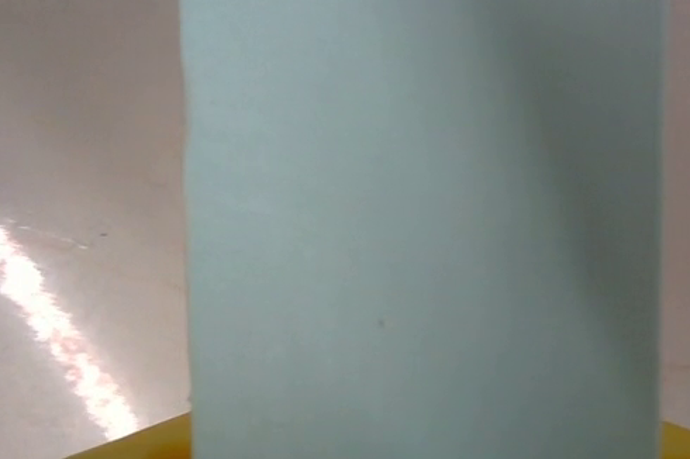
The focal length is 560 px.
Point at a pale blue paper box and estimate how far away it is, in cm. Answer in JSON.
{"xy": [425, 190], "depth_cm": 5.0}
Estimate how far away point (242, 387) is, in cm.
4.9
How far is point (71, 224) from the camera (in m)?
0.138
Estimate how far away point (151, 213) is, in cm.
14.1
